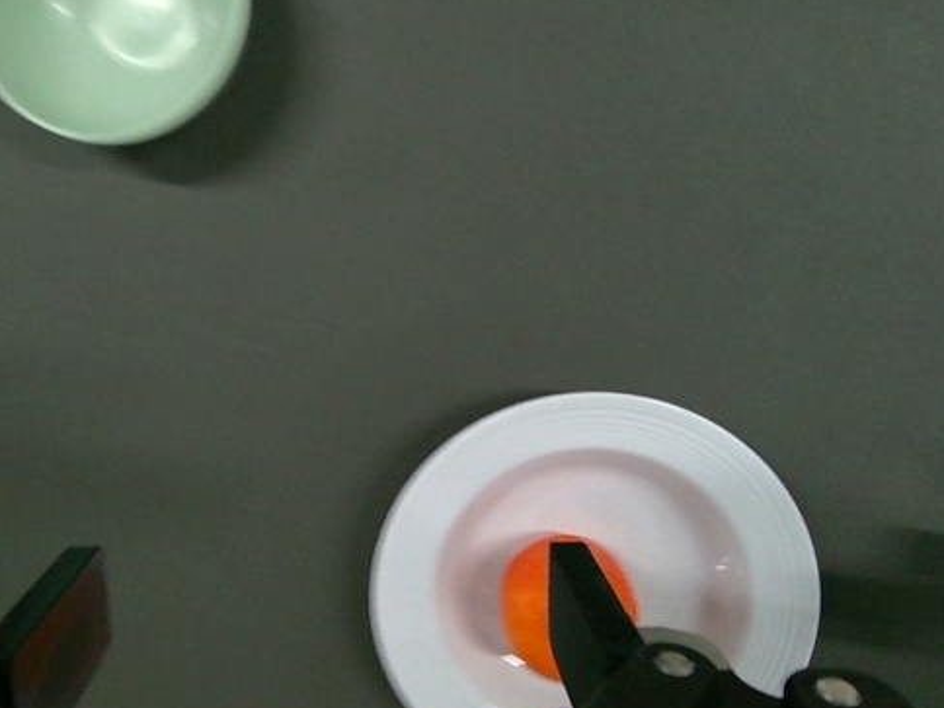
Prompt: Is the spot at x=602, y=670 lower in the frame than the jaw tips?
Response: Yes

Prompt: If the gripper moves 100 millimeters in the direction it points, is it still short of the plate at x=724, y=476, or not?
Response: Yes

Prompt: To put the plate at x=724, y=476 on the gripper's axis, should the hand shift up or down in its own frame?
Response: Down

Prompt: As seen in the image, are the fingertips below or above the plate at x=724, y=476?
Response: Below

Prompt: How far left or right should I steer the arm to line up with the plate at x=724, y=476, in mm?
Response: Right 181 millimeters

